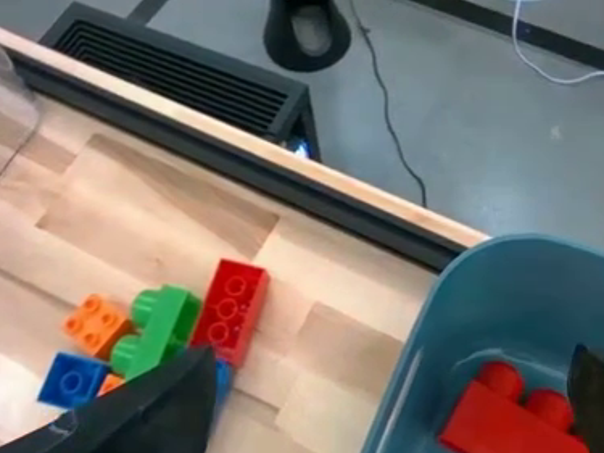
Turning the photo 90 degrees so its left edge becomes the bottom, would the red block at (237, 292) be below or above the gripper?
Below.
Where, right or left, would the blue block at (76, 374) be in a top-bottom flipped copy of the picture?
Left.
One person says the blue block at (76, 374) is left of the red block at (237, 292) in the camera view; another says right. Which word did the correct person use: left or right?
Left.
In top-left-origin pixel coordinates, would checking whether the y of the blue block at (76, 374) is below the y of the red block at (237, 292) numerically return true?
No.
In a left-right flipped copy of this image, is the gripper to the left or right of the green block at (166, 308)?
Left.
